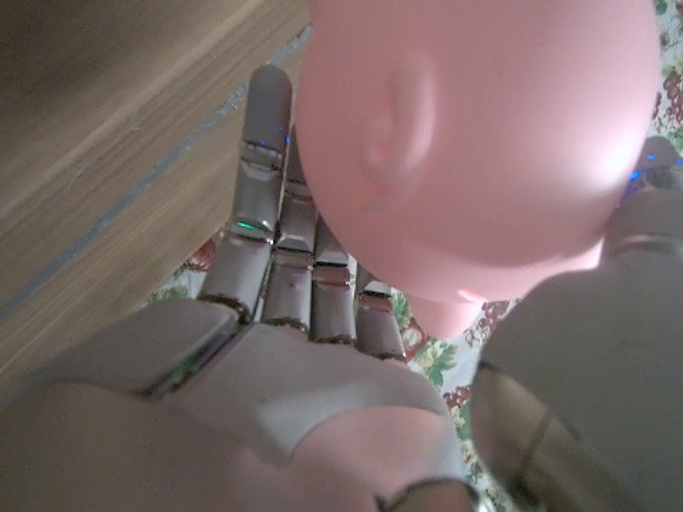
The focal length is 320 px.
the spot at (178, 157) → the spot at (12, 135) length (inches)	5.5
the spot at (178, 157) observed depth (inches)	14.2
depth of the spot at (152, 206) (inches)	15.6
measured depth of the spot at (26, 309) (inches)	14.6
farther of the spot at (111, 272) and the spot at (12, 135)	spot at (111, 272)
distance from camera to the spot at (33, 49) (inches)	7.8
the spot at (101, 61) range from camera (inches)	9.0
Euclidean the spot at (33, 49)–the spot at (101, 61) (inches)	1.3
